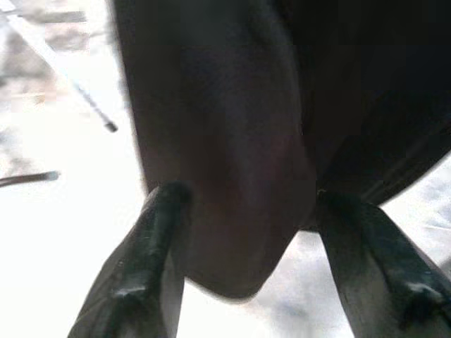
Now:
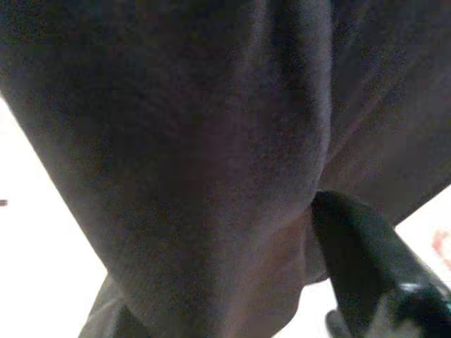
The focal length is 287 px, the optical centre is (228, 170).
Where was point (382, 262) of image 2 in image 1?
on the gripper
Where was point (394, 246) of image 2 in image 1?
on the gripper
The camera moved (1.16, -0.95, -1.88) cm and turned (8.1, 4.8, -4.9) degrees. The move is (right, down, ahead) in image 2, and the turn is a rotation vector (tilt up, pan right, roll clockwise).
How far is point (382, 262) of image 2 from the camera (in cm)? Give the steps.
Match in image 1: it moves with the camera, so can't triangulate
Estimated depth: about 6.0 cm
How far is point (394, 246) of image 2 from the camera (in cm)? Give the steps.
Match in image 1: it moves with the camera, so can't triangulate
Estimated depth: about 6.1 cm
